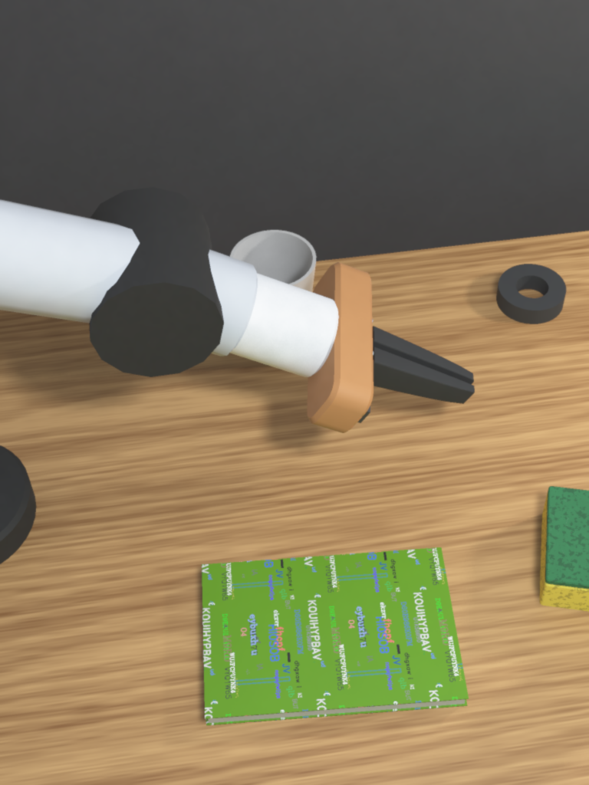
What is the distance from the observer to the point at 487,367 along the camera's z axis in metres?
1.09

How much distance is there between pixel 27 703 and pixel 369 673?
26.1 centimetres

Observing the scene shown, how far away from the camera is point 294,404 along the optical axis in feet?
3.51

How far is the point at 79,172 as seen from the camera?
52.73 inches

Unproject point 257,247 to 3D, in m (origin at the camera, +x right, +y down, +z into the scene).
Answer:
(-0.034, -0.134, 1.062)

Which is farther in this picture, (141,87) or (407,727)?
(141,87)

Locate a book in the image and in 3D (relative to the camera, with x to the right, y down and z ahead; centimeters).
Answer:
(329, 637), at (2.7, 19.0, 89.7)

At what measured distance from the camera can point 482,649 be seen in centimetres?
90.0

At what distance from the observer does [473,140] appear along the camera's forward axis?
1.38 metres

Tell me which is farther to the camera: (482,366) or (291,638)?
(482,366)

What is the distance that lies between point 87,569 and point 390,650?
0.854ft

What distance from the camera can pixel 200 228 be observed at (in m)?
0.88

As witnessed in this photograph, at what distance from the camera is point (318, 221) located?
1.45 metres

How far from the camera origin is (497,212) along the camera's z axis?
1477mm

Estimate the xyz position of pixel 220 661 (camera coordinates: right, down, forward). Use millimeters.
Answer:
(-57, 206, 885)

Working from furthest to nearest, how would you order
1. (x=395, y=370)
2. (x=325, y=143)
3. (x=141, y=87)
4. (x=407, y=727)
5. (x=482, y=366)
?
(x=325, y=143) > (x=141, y=87) > (x=482, y=366) > (x=395, y=370) > (x=407, y=727)

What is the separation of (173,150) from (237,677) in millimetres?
682

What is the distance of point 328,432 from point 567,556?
0.25 metres
